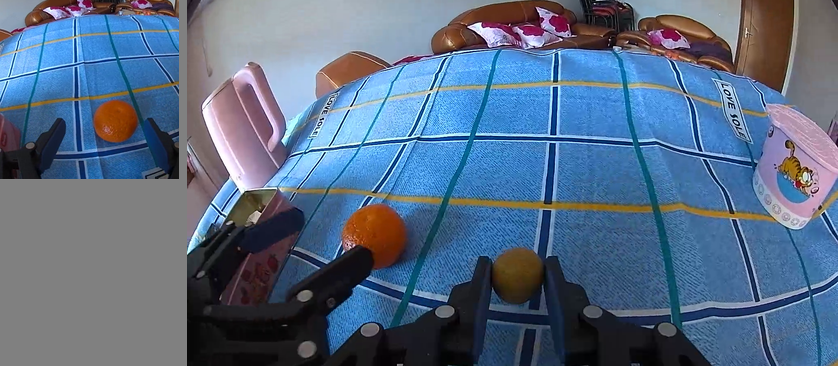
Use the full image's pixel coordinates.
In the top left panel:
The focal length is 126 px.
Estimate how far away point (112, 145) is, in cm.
12.6
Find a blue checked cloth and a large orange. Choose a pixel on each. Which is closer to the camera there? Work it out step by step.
Blue checked cloth: pixel (99, 61), depth ≈ 22.6 cm
Large orange: pixel (115, 121), depth ≈ 11.5 cm
Compare the depths: 11.5 < 22.6
Answer: large orange
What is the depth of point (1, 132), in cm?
9.6
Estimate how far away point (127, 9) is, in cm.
262.0
